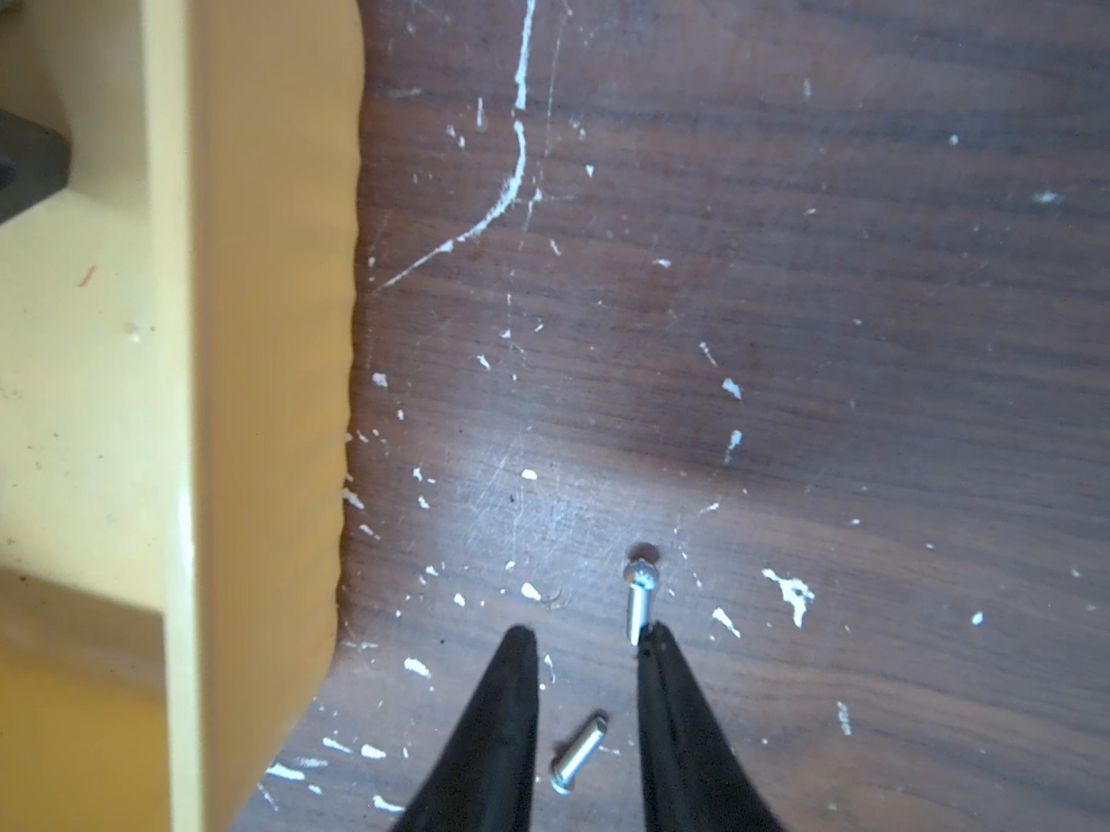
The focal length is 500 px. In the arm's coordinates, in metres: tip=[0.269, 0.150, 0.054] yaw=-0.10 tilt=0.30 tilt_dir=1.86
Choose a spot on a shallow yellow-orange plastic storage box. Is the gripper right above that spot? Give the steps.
Shallow yellow-orange plastic storage box: at (116, 357)
Spot straight below the gripper: (600, 536)
Offset right in the picture ≈ -0.143 m
Offset up in the picture ≈ 0.045 m
Picture right, in the arm's axes = (cos(yaw), sin(yaw)) = (cos(-0.10), sin(-0.10)) = (0.995, -0.100)
Picture up, in the arm's axes = (-sin(yaw), cos(yaw)) = (0.100, 0.995)
Move = offset right · picture right + offset up · picture up = -0.143 · (0.995, -0.100) + 0.045 · (0.100, 0.995) = (-0.138, 0.059) m
Target = tip + move = (0.269, 0.150) + (-0.138, 0.059) = (0.131, 0.209) m
Distance to move = √((-0.138)² + 0.059²) = 0.150 m
Lined up (within 0.02 m)? 0.150 ≥ 0.02, so no
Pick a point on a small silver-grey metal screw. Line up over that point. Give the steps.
Small silver-grey metal screw: at (571, 759)
Spot straight below the gripper: (600, 536)
Offset right in the picture ≈ -0.009 m
Offset up in the picture ≈ -0.072 m
Picture right, in the arm's axes = (cos(yaw), sin(yaw)) = (cos(-0.10), sin(-0.10)) = (0.995, -0.100)
Picture up, in the arm's axes = (-sin(yaw), cos(yaw)) = (0.100, 0.995)
Move = offset right · picture right + offset up · picture up = -0.009 · (0.995, -0.100) + (-0.072) · (0.100, 0.995) = (-0.016, -0.071) m
Target = tip + move = (0.269, 0.150) + (-0.016, -0.071) = (0.253, 0.079) m
Distance to move = √((-0.016)² + (-0.071)²) = 0.073 m
Lined up before the move (within 0.02 m)? 0.073 ≥ 0.02, so no
